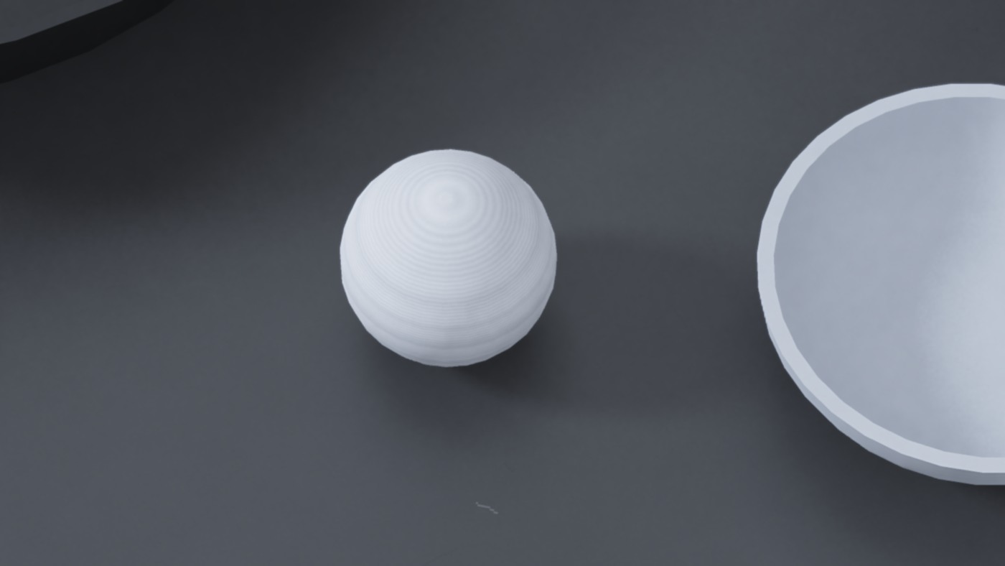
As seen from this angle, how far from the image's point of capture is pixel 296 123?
680 millimetres

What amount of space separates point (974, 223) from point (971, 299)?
17mm

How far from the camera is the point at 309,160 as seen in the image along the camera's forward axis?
0.676 metres

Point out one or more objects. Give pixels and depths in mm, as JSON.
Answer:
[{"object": "ball", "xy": [448, 258], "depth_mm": 620}]

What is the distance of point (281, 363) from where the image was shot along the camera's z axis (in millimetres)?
652

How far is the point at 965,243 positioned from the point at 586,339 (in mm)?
74

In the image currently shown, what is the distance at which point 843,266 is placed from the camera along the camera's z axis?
656 mm

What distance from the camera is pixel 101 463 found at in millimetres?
640

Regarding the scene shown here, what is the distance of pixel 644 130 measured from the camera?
0.679 metres

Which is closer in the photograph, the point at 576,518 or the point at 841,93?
the point at 576,518

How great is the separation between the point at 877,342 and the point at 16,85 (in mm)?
177

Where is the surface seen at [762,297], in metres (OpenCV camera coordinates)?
(0.047, 0.003, 0.630)

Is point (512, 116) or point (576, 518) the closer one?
point (576, 518)

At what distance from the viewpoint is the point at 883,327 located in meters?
0.651

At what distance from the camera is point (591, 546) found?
2.071 ft

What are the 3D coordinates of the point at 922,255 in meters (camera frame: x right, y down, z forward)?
(0.080, -0.005, 0.659)

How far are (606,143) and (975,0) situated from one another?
0.082 meters
